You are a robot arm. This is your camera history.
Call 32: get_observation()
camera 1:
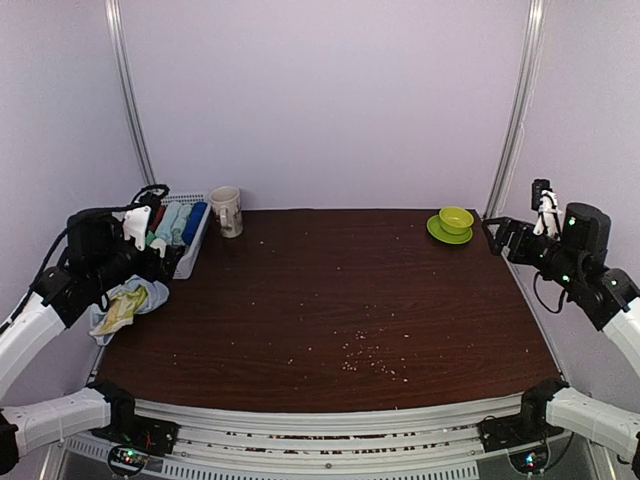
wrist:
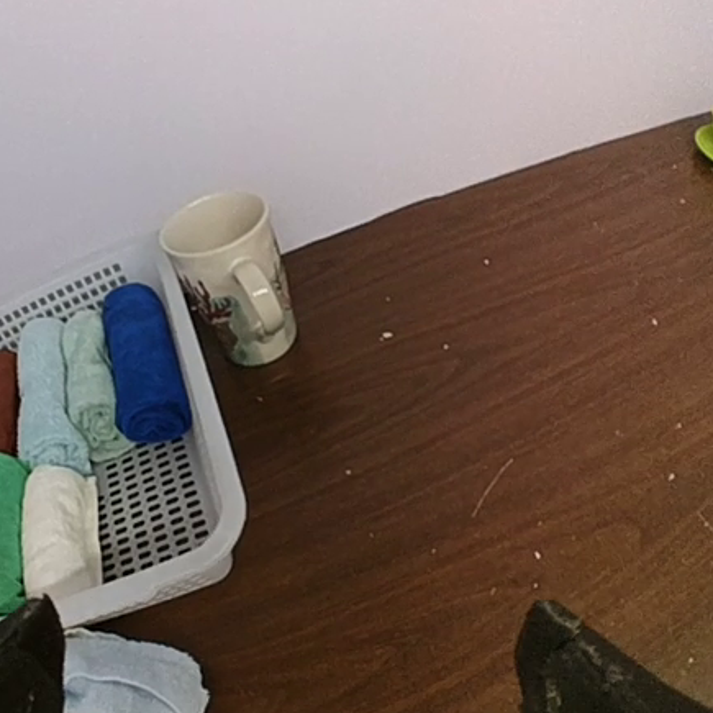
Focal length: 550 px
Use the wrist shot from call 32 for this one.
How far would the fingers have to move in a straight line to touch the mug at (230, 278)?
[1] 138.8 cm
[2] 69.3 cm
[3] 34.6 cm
[3]
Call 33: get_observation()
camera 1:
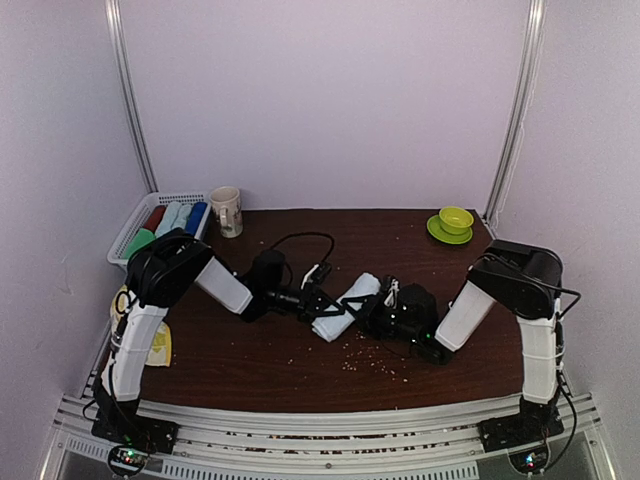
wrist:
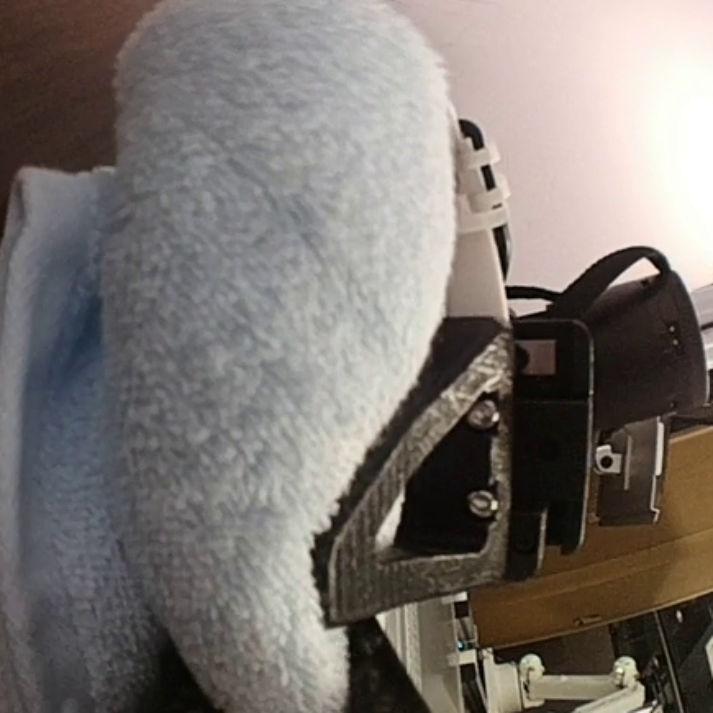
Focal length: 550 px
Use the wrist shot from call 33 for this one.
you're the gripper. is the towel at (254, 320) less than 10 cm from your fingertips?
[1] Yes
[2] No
[1]
